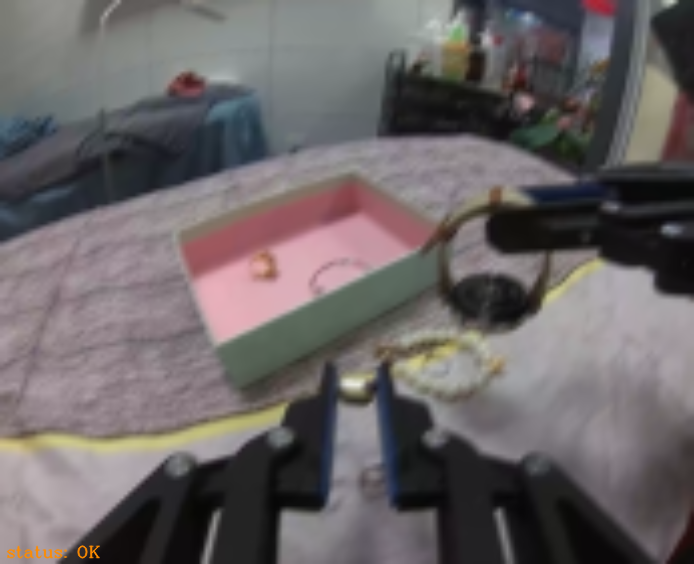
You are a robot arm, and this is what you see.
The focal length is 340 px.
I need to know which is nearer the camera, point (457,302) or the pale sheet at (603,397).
point (457,302)
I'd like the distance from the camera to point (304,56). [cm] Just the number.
115.1
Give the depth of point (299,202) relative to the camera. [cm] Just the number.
33.0
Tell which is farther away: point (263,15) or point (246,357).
point (263,15)
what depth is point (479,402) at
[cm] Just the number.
19.4
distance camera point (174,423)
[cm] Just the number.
18.4
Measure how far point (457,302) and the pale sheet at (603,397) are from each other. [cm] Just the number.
15.1
